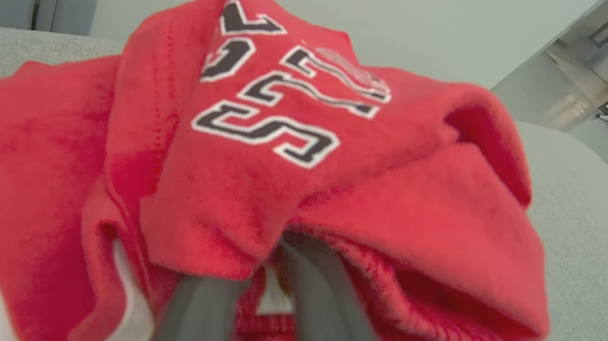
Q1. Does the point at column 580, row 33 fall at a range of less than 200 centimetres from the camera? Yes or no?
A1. No

